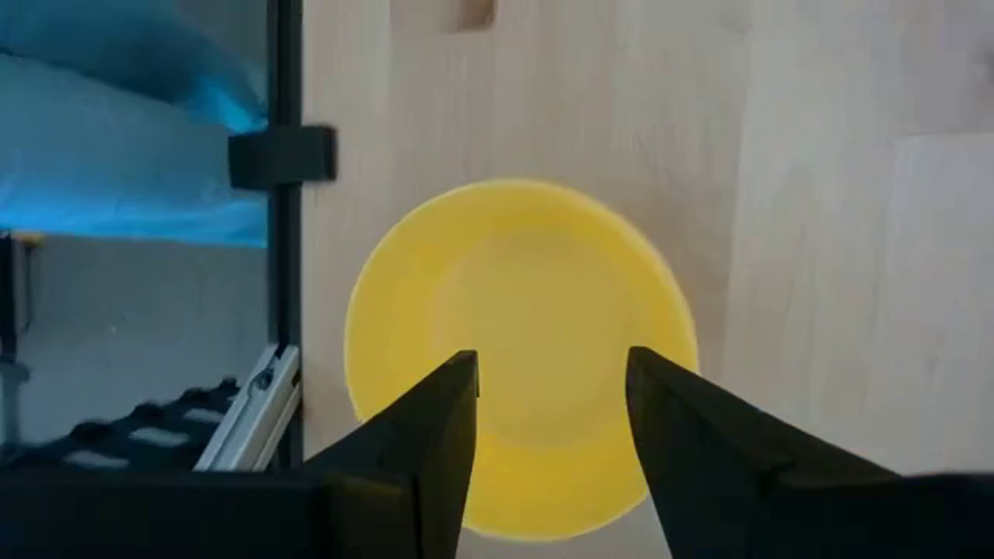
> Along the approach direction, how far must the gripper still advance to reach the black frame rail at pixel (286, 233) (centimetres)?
approximately 12.9 centimetres
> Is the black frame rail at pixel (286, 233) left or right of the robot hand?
left
